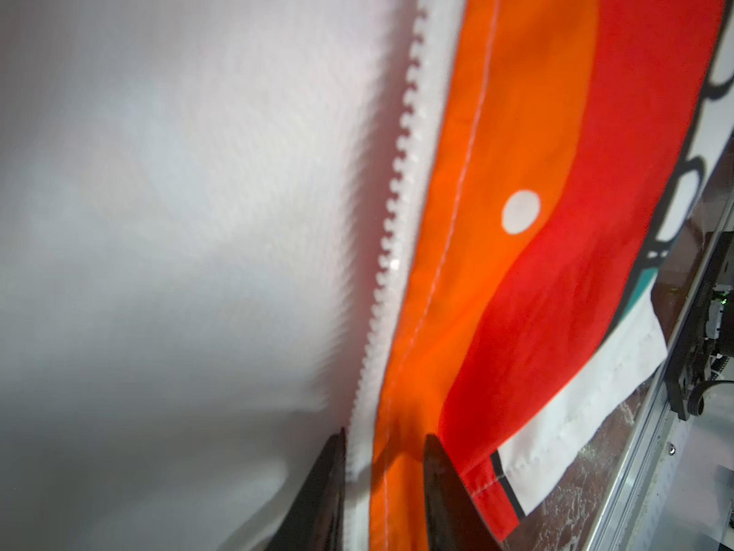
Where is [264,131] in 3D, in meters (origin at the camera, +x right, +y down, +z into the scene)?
(-0.017, -0.022, 0.052)

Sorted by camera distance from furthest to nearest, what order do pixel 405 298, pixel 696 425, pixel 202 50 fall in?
pixel 696 425 > pixel 405 298 > pixel 202 50

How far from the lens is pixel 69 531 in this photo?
0.069 m

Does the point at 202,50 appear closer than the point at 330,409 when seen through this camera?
Yes

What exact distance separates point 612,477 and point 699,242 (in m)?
0.238

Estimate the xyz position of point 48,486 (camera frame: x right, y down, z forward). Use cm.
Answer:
(-6.3, 3.9, 6.5)

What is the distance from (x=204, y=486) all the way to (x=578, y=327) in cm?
10.7

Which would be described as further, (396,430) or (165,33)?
(396,430)

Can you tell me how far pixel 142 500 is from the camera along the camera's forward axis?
0.075m

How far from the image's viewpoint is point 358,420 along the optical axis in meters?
0.082

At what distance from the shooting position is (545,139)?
0.059 m

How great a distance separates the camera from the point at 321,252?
0.066 m

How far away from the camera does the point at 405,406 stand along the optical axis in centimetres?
8.1

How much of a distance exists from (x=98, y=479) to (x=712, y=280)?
1.529 feet

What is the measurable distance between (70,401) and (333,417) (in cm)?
5.6

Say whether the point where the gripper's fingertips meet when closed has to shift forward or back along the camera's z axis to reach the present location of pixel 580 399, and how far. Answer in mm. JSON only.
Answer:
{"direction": "forward", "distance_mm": 30}

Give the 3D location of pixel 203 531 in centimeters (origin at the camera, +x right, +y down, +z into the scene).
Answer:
(-4.2, 6.3, 8.4)

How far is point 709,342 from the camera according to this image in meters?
0.285

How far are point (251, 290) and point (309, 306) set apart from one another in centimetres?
1.3

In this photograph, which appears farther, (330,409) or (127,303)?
(330,409)

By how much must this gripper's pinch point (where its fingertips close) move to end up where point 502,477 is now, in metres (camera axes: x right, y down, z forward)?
(0.044, 0.018, 0.016)

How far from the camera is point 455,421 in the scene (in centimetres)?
8.8

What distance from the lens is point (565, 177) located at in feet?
0.214

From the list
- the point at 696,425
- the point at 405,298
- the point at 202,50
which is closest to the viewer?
the point at 202,50

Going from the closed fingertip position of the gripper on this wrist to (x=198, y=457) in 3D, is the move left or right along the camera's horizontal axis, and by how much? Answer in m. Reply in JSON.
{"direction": "left", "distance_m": 0.046}

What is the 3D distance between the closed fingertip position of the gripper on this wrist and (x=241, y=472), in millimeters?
40
